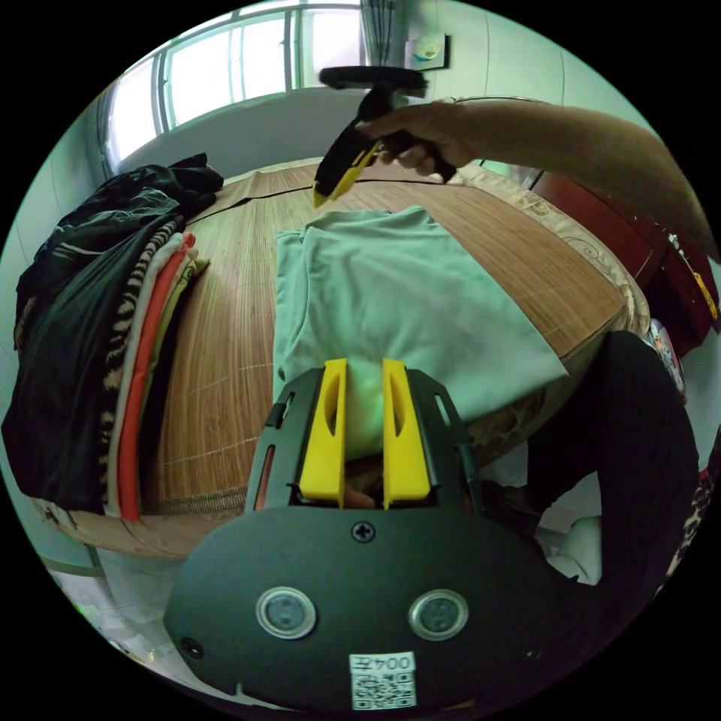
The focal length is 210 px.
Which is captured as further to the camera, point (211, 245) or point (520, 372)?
point (211, 245)

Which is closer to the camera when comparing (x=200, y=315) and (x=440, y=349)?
(x=440, y=349)

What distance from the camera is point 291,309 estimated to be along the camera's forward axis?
0.842 ft

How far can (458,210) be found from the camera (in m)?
0.544

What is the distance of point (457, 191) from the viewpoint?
2.334 ft

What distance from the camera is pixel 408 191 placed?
0.616 meters

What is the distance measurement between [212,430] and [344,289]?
23.2cm

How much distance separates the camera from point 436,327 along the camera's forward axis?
0.243 m

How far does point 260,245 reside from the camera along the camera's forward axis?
0.387m

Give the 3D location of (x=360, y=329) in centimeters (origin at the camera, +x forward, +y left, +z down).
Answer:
(22.9, 0.4, -4.2)

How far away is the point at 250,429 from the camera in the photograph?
189mm

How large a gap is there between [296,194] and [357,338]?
734mm

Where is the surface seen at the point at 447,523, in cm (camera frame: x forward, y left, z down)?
(4.7, -2.3, 4.3)

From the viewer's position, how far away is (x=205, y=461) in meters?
0.170

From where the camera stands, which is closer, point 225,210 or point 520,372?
point 520,372

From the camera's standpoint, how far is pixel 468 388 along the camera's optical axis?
202 millimetres

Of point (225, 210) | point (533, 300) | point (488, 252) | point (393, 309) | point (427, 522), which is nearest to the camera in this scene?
point (427, 522)

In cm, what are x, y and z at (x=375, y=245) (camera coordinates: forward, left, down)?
(34.4, -1.9, -21.8)

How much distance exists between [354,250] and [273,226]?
0.970 ft

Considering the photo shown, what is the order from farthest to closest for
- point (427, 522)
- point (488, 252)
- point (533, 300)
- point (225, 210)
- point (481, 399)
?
1. point (225, 210)
2. point (488, 252)
3. point (533, 300)
4. point (481, 399)
5. point (427, 522)

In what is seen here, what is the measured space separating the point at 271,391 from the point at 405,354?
0.479ft

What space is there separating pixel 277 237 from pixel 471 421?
0.461 m

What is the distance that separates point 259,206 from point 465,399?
0.807 meters
